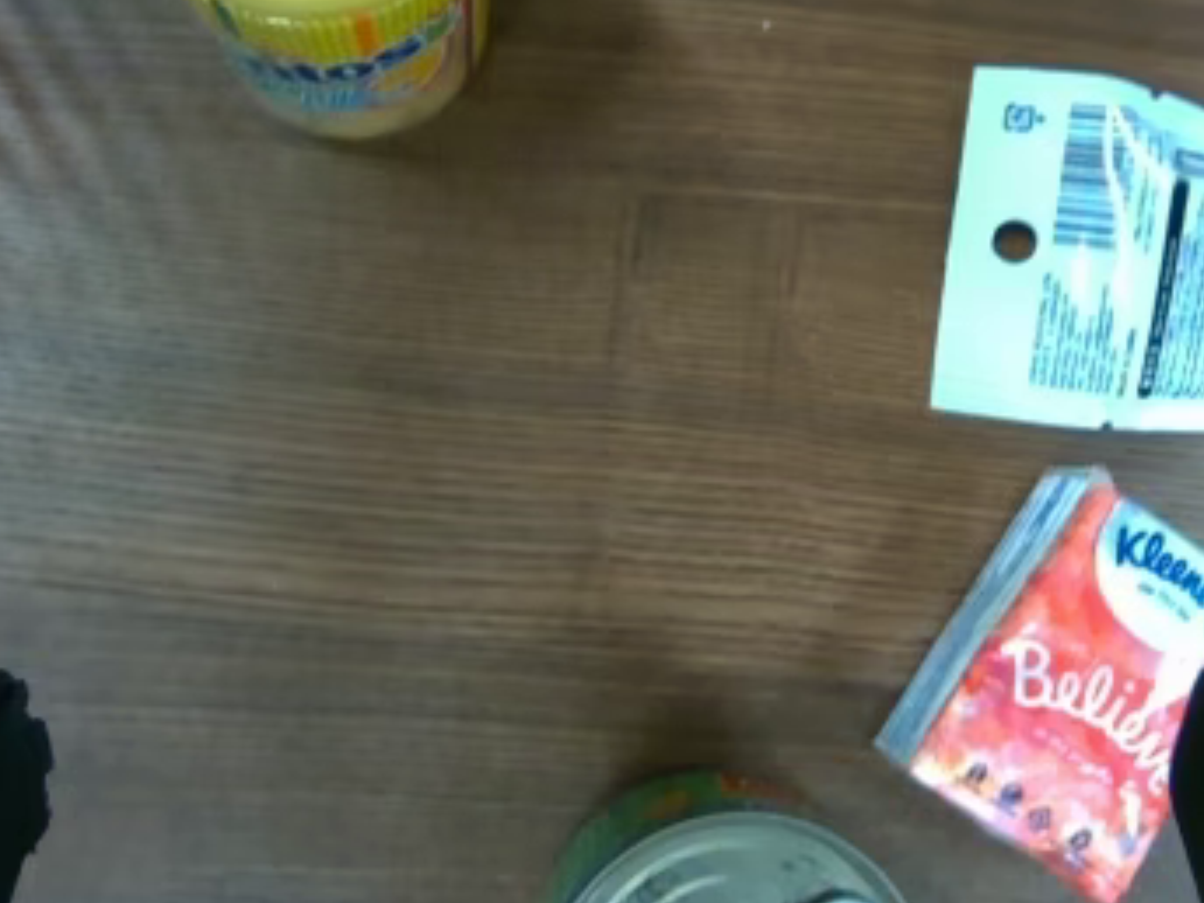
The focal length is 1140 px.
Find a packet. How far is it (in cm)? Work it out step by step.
Location: (1034, 726)
Opposite edges: (991, 826), (1179, 535)
Apparent size = sqrt((1179 - 991)^2 + (826 - 535)^2) = 346 px
Physical size ≈ 6.9 cm
Distance from the camera = focal length * physical size / apparent size = 1140 * 6.9 / 346 = 22.7 cm
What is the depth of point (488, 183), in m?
0.252
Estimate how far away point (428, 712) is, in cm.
23.9
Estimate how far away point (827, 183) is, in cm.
26.0
